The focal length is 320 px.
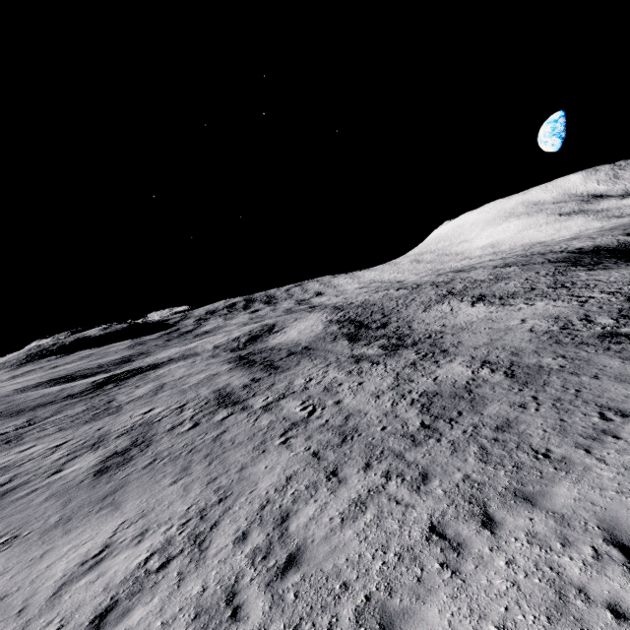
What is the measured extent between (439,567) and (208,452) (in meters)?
11.8

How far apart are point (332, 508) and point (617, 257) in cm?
7484

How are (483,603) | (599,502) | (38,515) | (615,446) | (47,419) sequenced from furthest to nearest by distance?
(47,419), (38,515), (615,446), (599,502), (483,603)

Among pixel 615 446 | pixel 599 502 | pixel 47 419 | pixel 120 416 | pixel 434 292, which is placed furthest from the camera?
pixel 434 292

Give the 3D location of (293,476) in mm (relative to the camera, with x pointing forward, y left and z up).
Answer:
(10477, 704, -5386)

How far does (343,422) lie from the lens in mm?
14430

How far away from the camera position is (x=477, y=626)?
4391 millimetres

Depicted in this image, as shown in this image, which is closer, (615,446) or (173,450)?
(615,446)

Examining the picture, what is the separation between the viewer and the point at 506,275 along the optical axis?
59094mm

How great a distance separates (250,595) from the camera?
6.05 metres

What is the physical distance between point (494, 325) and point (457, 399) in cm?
1964

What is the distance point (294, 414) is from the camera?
1712 cm

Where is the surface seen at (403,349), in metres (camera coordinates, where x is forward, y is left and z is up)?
(27.59, -7.72, -3.06)

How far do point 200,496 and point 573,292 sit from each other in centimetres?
4308

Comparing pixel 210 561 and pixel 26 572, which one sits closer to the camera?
pixel 210 561

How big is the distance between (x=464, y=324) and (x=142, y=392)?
1366 inches

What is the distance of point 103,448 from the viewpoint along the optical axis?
19016mm

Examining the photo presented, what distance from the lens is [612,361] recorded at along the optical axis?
49.1 feet

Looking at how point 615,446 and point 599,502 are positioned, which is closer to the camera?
point 599,502

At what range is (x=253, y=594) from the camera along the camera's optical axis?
239 inches

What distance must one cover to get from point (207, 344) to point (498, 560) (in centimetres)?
6345

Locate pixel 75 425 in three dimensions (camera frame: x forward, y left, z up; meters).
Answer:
(25.81, 19.64, -9.07)

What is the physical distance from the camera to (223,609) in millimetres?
5871
